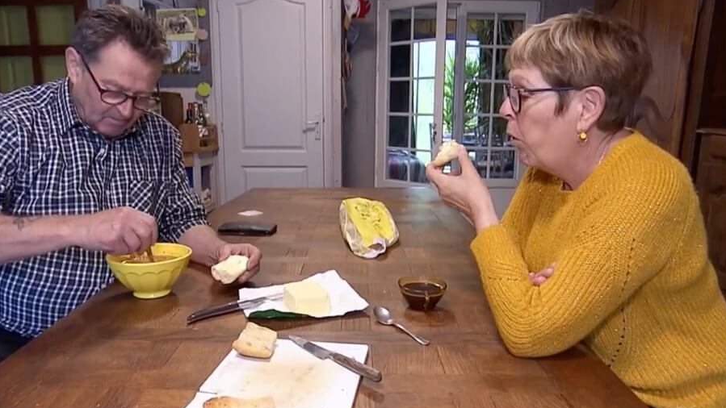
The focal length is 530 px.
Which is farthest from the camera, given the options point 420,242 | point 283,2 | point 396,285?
point 283,2

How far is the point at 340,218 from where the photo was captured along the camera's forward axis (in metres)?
1.54

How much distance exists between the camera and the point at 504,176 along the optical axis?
184 inches

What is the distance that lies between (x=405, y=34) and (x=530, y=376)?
3.82m

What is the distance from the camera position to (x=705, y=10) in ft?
9.38

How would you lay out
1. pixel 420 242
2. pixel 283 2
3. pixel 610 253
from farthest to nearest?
pixel 283 2 → pixel 420 242 → pixel 610 253

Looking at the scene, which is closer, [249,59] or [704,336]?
[704,336]

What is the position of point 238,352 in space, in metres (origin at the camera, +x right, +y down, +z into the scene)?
(-0.17, 0.21, 0.74)

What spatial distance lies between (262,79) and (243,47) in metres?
0.27

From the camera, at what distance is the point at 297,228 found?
1.51 m

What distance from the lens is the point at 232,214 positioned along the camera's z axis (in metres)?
1.67

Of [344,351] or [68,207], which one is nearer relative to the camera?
[344,351]

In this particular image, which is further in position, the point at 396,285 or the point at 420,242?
the point at 420,242

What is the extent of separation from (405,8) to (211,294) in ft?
11.8

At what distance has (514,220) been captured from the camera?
1223 millimetres

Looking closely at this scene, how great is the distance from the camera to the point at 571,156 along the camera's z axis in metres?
0.97

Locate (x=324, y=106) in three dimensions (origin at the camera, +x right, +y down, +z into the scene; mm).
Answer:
(-297, -734, 4036)

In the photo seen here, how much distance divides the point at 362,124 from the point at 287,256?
3.37 meters

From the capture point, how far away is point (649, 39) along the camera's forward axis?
3.35 m

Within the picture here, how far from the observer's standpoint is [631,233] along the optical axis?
0.76m

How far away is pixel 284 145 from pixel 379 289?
3.21 m

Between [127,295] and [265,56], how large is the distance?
3287mm

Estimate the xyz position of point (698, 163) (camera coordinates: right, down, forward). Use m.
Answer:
(1.78, -0.22, 2.92)
